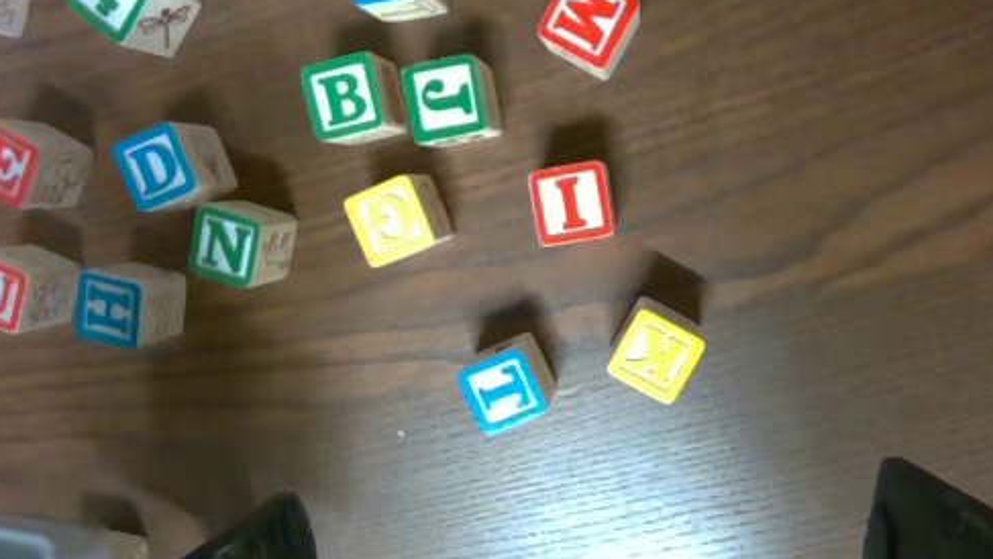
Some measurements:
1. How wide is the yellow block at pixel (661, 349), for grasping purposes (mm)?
Maybe 31mm.
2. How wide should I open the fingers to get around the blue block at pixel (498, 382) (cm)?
Best guess: 3.1cm.
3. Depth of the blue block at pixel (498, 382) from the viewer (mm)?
It's 276mm away.
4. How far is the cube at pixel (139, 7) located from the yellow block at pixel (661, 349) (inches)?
Looks like 10.0in.
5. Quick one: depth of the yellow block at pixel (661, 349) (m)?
I'd say 0.267m.
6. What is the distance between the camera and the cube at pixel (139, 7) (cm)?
26.6cm, roughly.
